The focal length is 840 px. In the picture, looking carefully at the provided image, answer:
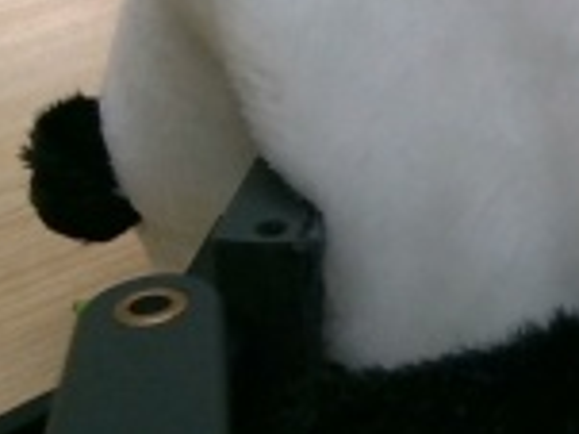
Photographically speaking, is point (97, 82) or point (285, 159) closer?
point (285, 159)

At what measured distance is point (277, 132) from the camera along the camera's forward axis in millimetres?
93

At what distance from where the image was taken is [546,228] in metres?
0.085

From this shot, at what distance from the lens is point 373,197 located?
0.306ft

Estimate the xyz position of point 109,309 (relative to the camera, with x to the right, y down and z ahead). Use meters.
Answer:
(-0.015, 0.008, 0.077)

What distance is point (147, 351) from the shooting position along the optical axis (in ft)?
0.233

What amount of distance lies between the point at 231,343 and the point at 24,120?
0.160m

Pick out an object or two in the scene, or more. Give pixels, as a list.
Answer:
- small ear [70,167]

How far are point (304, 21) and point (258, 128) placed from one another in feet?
0.043

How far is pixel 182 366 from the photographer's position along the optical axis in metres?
0.069

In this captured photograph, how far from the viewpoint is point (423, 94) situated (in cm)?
8.9

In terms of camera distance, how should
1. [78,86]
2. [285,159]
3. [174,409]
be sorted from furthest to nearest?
1. [78,86]
2. [285,159]
3. [174,409]

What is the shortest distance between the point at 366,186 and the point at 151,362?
0.111 ft

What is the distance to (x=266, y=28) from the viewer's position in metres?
0.095

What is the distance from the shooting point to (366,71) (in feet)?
0.300

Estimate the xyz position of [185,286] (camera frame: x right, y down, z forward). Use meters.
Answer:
(-0.009, 0.006, 0.079)

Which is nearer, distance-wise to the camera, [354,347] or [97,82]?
[354,347]
